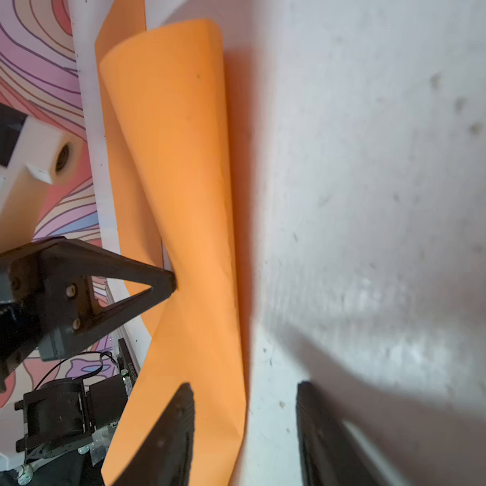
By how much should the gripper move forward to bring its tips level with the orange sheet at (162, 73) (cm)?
Around 4.3 centimetres to go.
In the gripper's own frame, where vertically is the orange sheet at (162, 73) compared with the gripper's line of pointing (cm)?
Nudge it 9.4 centimetres up.
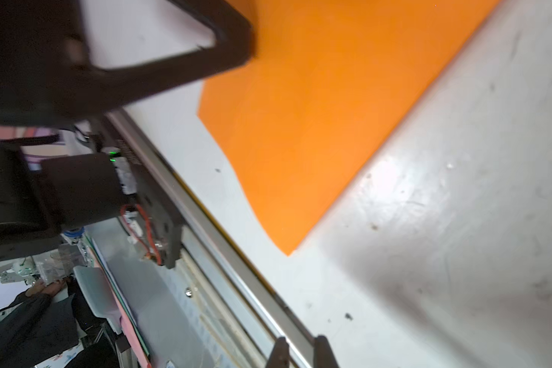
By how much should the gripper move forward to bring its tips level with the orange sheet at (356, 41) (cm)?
Around 4.5 centimetres to go.
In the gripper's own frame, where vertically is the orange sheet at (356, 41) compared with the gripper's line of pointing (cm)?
Nudge it 9.6 centimetres up.
